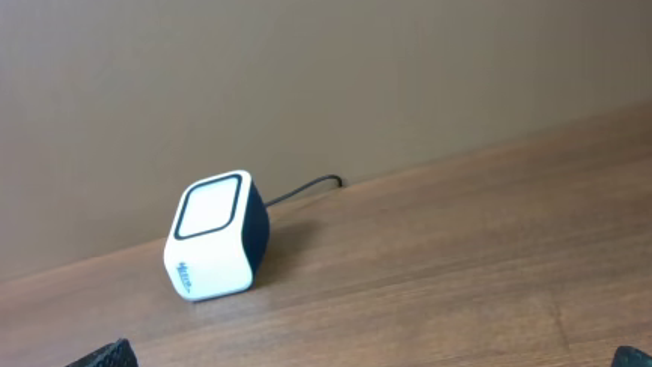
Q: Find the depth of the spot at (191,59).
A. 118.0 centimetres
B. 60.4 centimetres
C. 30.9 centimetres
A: B
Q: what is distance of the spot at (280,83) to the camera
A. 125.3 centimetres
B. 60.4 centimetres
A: B
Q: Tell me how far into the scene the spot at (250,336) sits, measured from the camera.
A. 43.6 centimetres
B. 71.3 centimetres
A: A
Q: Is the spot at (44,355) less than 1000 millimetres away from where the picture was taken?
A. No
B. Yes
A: B
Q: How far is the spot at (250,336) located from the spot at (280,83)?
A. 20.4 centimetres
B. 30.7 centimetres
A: B
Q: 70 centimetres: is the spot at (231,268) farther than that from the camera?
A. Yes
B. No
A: B
